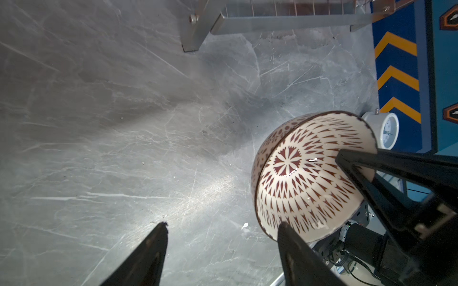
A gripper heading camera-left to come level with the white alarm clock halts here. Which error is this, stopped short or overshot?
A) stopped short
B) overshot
B)
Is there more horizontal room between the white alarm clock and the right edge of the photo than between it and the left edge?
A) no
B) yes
A)
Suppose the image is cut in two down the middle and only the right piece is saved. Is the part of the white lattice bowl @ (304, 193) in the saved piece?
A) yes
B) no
A)
